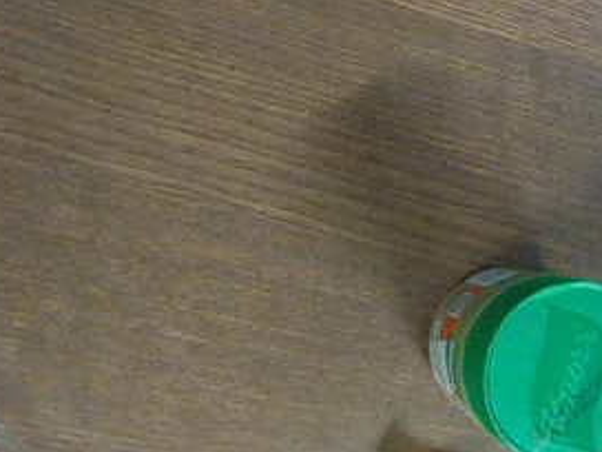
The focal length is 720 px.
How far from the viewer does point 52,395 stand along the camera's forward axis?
0.306 meters

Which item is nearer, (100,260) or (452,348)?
(452,348)

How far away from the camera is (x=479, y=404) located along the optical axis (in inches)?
9.29

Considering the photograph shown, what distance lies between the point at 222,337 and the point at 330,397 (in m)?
0.053

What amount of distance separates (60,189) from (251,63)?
0.093m

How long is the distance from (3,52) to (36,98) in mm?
21

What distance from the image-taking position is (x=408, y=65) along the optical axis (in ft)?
1.033

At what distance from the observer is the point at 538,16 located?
31.8 centimetres

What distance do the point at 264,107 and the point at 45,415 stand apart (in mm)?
156

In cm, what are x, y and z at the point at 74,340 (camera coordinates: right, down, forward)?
(-9.2, 4.7, 30.7)

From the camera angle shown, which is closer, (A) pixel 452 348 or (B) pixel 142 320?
(A) pixel 452 348

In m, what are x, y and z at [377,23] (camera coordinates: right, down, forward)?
(0.034, -0.086, 0.314)

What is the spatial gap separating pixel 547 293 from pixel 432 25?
14.1 centimetres

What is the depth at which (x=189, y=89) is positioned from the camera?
1.018 feet

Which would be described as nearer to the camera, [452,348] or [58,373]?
[452,348]

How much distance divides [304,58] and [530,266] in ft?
0.441

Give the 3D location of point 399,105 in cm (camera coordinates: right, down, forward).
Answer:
(4.4, -5.2, 31.4)

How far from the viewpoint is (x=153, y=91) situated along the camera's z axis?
0.310m

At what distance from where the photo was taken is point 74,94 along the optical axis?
1.011ft

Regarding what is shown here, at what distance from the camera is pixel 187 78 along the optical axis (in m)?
0.310

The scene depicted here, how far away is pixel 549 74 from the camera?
31.8 centimetres
